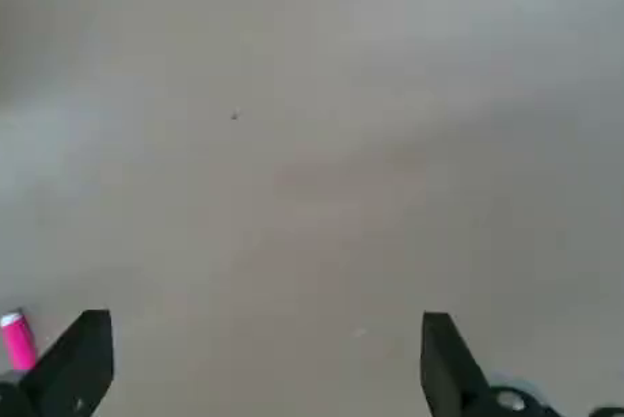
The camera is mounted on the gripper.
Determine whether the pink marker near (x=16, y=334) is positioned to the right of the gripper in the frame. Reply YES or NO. NO
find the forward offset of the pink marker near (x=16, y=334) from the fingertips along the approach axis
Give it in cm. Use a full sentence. The forward offset of the pink marker near (x=16, y=334) from the gripper's fingertips along the approach axis is 26 cm.
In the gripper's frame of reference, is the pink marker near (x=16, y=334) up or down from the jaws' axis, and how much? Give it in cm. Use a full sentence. The TCP, moving up or down in the gripper frame to center on the pink marker near (x=16, y=334), needs to go 14 cm down.
